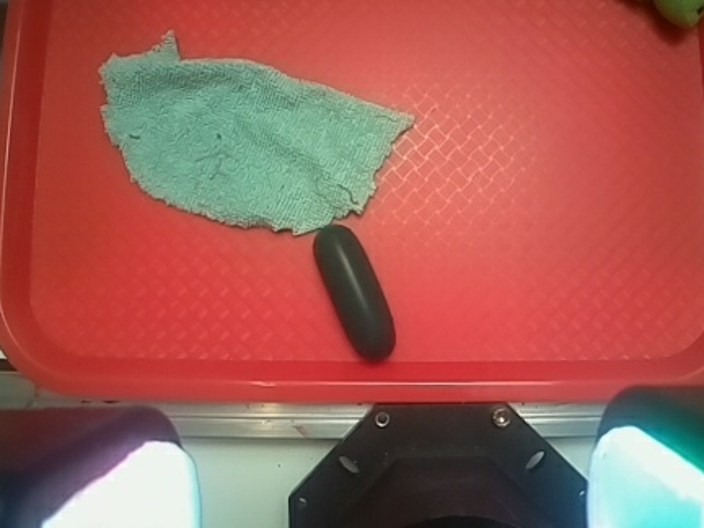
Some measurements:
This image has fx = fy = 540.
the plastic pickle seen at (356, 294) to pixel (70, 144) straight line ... 18 cm
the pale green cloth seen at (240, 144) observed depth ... 29 cm
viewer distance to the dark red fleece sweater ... no dark red fleece sweater visible
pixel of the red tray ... (41, 333)
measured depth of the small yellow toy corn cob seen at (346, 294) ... small yellow toy corn cob not found
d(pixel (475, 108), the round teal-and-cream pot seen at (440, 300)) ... round teal-and-cream pot not visible
